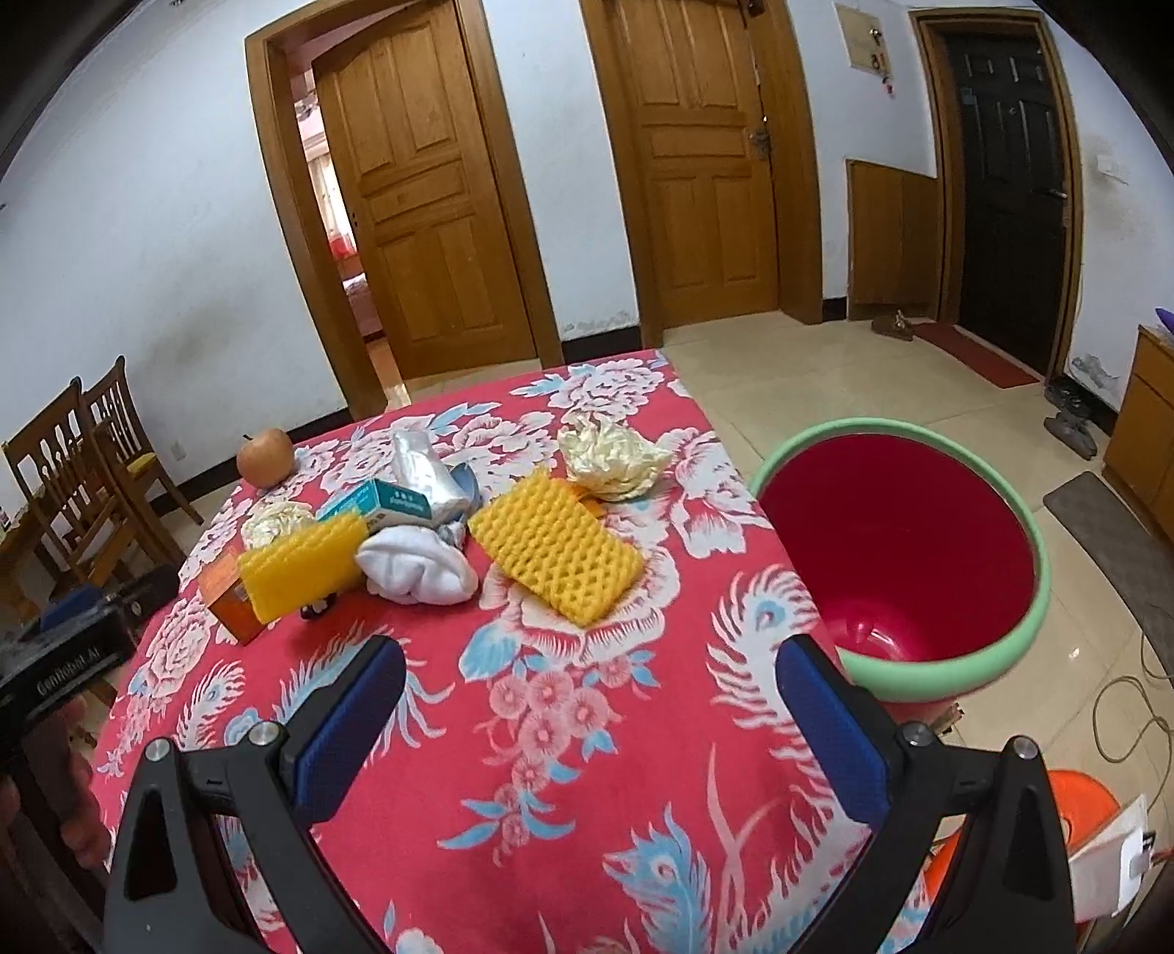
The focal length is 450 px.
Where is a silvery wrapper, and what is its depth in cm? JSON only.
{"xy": [423, 467], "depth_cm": 28.5}
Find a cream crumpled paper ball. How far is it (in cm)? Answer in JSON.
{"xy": [613, 456], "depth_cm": 27.4}
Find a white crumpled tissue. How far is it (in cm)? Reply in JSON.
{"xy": [419, 569], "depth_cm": 22.0}
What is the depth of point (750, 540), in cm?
24.4
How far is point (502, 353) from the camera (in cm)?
203.7
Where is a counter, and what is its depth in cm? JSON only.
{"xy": [588, 771], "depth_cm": 16.3}
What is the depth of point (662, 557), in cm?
24.9
